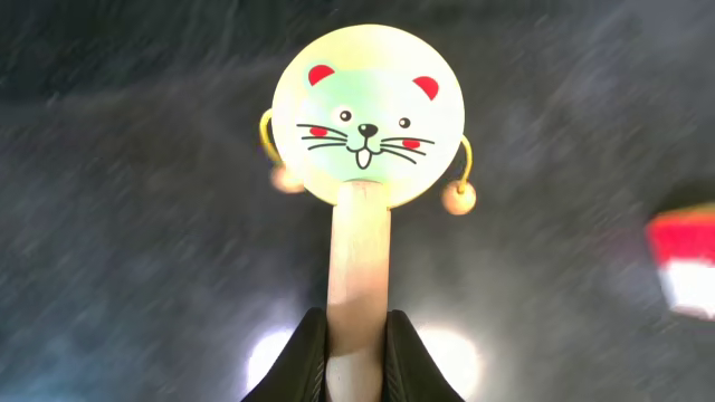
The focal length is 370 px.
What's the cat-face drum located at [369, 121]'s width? Around 4.8 cm.
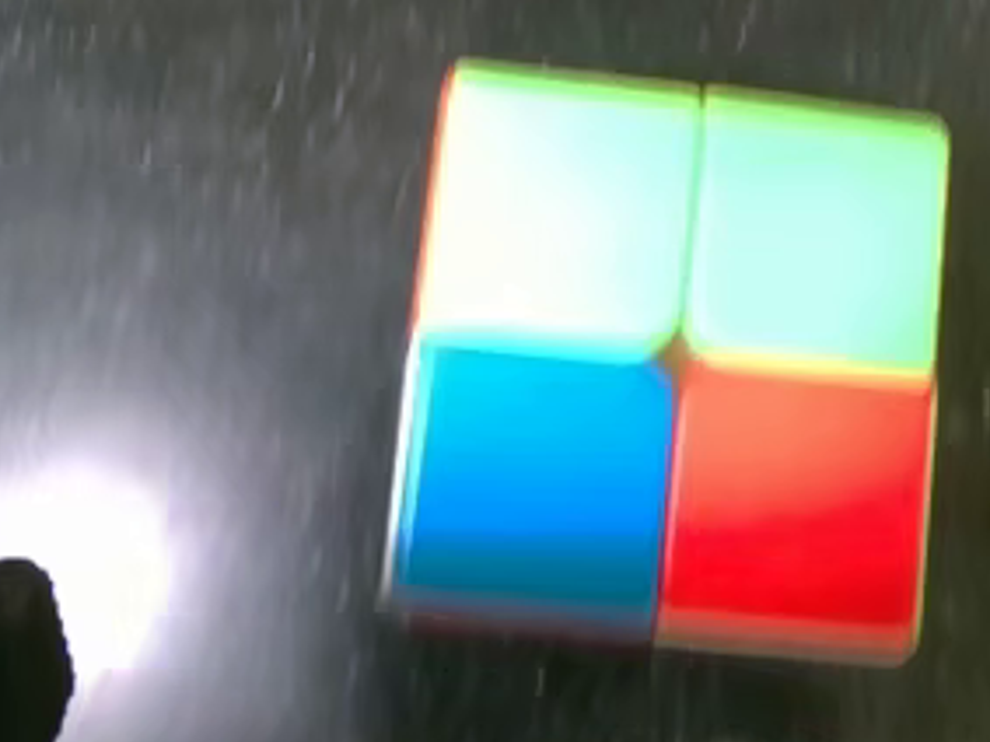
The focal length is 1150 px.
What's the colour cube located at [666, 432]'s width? Around 5.0 cm.
